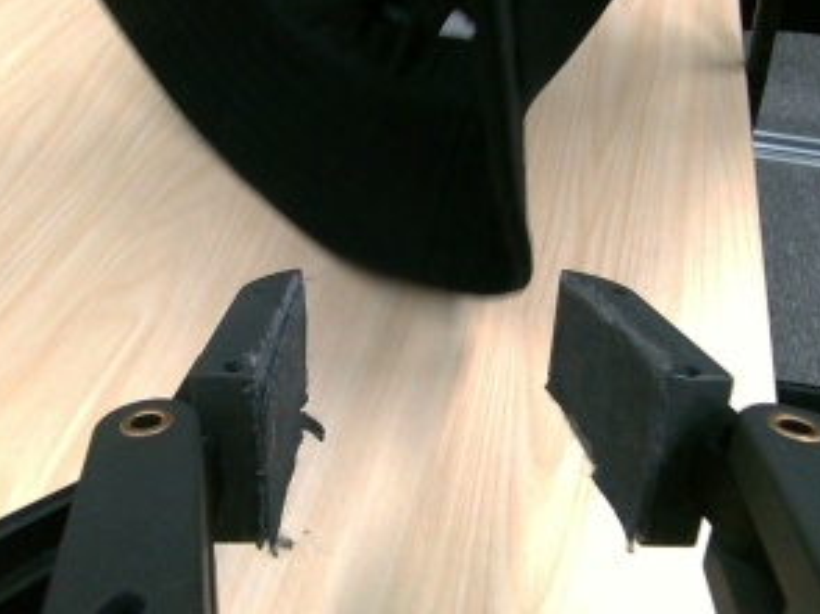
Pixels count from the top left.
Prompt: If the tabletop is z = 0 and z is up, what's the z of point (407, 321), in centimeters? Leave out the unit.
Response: 0.0

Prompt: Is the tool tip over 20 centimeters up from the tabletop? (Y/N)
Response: N

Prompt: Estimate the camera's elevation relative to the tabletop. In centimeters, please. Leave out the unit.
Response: 18.6

